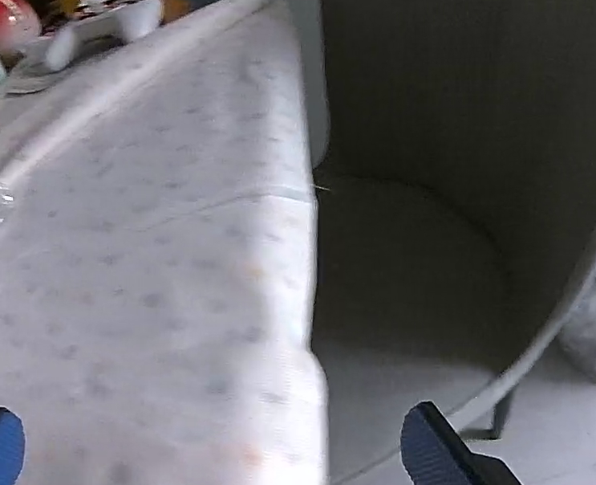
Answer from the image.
Question: please estimate depth for the grey upholstered chair located at (492, 80)
Tell me briefly.
Answer: About 49.2 cm from the camera.

Question: please estimate depth for the spot at (286, 362)
Tell me briefly.
Answer: About 19.9 cm from the camera.

Question: please estimate depth for the spot at (332, 287)
Tell me briefly.
Answer: About 58.4 cm from the camera.

Question: please estimate depth for the spot at (568, 87)
Tell me briefly.
Answer: About 36.8 cm from the camera.

Question: please estimate depth for the spot at (458, 421)
Tell me briefly.
Answer: About 46.3 cm from the camera.

Question: please estimate depth for the spot at (117, 290)
Tell me briefly.
Answer: About 23.5 cm from the camera.

